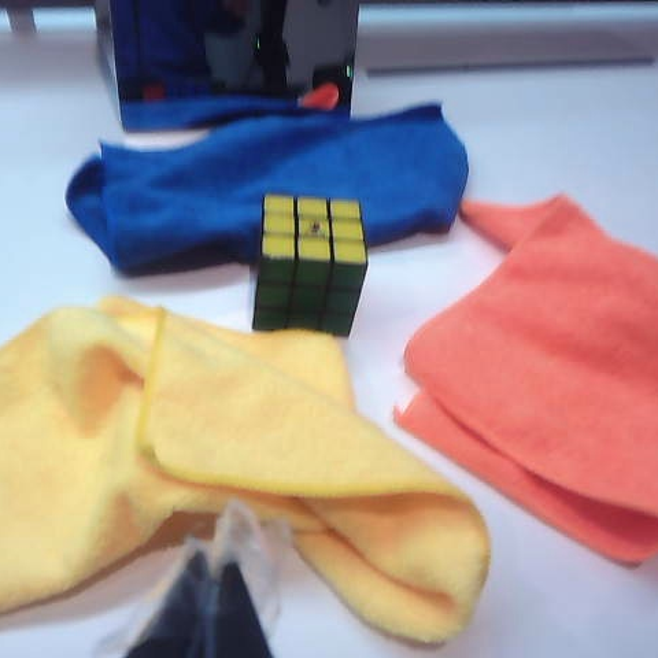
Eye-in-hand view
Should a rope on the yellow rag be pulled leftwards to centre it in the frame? no
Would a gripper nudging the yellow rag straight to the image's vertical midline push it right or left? right
